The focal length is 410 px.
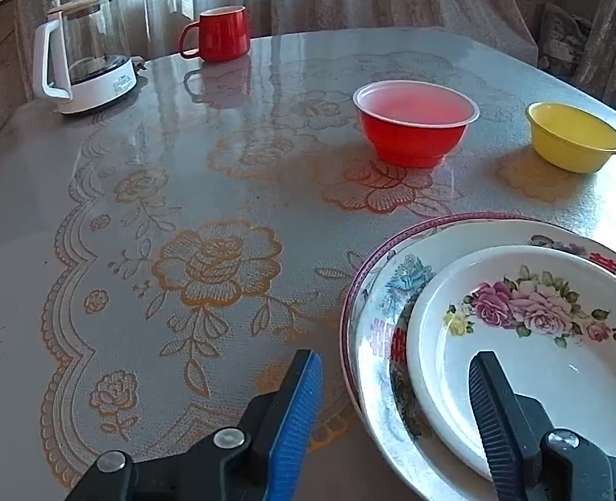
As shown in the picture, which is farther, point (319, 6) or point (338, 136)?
point (319, 6)

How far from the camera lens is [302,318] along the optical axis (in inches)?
9.33

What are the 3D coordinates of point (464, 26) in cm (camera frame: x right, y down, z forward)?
(67.5, -104.3, 158.3)

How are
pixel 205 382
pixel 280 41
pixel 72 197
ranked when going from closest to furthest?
1. pixel 205 382
2. pixel 72 197
3. pixel 280 41

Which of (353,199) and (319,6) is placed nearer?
(353,199)

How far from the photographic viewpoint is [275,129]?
0.417 metres

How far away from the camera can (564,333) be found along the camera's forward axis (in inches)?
7.44

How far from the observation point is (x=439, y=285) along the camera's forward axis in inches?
7.68

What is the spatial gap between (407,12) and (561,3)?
148.0 cm

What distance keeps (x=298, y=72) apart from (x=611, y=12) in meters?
2.219

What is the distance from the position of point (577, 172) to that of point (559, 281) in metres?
0.204

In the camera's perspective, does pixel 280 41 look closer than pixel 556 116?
No

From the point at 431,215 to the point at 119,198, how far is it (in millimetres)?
270

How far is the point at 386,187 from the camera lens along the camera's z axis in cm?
33.1

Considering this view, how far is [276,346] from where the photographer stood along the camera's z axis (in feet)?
0.733

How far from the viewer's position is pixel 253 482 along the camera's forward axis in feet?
0.235

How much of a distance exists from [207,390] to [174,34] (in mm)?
1740

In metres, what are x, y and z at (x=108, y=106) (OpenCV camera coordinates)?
(-0.294, -0.199, 0.511)

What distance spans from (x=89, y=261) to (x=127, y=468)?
0.251 m

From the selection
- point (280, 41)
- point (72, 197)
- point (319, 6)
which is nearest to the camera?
point (72, 197)

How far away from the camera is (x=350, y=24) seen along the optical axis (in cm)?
161.7

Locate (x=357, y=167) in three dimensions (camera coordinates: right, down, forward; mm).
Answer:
(43, -72, 354)

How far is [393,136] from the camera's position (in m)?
0.322
